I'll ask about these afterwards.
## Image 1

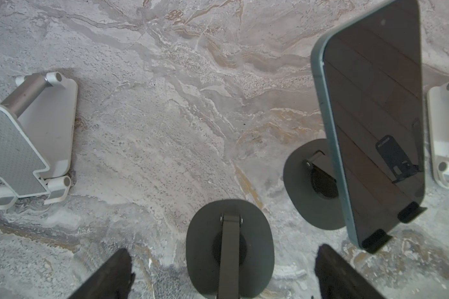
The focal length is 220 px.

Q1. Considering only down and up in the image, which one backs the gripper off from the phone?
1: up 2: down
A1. 2

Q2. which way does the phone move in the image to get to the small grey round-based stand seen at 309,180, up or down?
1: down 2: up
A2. 1

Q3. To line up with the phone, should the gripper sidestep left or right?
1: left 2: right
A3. 2

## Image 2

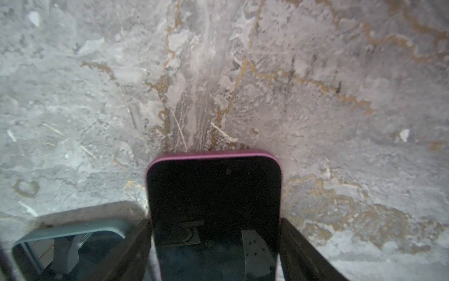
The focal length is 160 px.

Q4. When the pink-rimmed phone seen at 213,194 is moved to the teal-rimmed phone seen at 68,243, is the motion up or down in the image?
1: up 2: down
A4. 2

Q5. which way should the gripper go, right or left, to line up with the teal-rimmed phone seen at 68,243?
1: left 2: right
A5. 1

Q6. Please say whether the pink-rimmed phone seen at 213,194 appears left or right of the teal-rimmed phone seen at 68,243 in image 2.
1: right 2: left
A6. 1

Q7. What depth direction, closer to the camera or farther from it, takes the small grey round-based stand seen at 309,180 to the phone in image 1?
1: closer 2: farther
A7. 1

